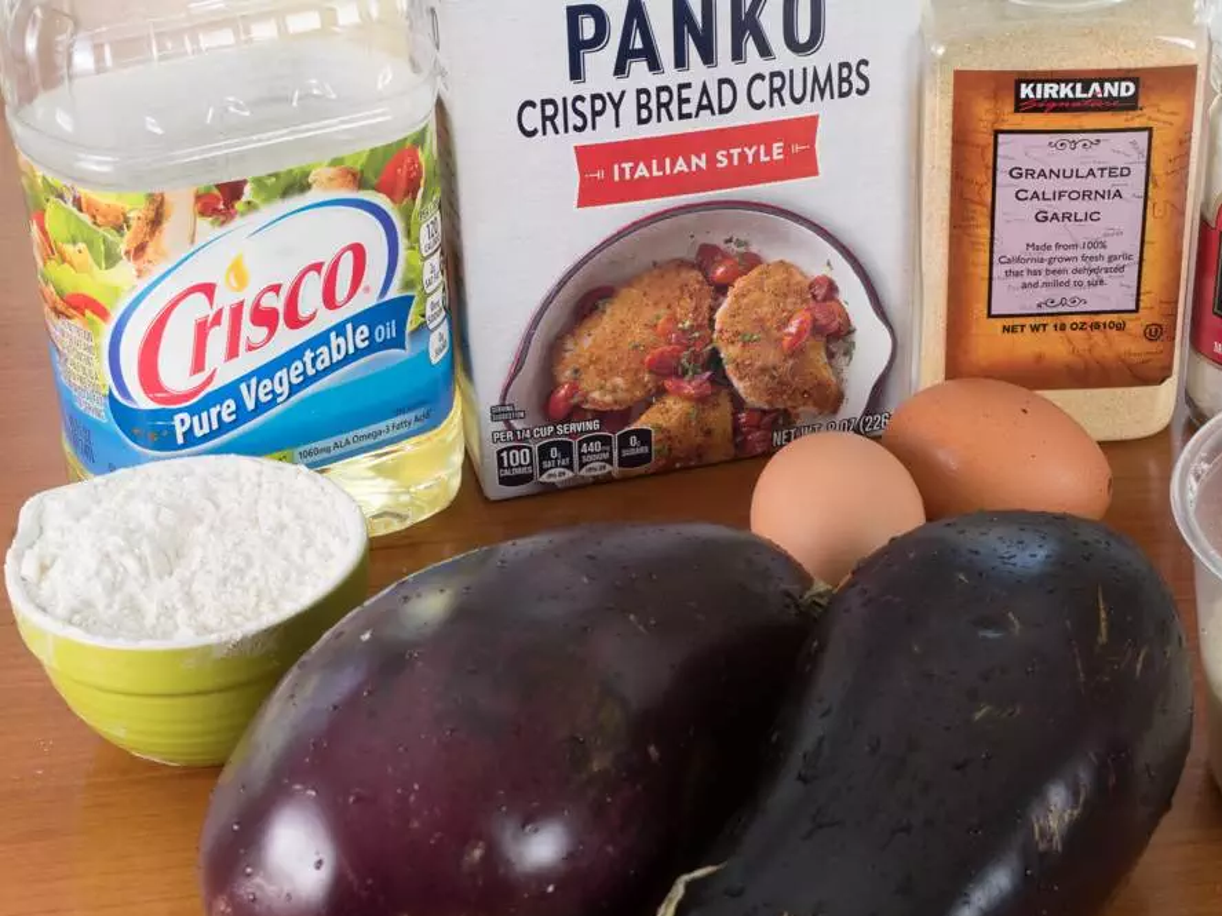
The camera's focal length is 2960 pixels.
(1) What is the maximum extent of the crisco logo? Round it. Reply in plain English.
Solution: Looks like 9 centimeters.
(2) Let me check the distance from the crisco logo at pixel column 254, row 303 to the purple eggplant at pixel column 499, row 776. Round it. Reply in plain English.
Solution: 21 centimeters
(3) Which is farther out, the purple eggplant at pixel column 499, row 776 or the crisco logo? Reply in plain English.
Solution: The crisco logo is further.
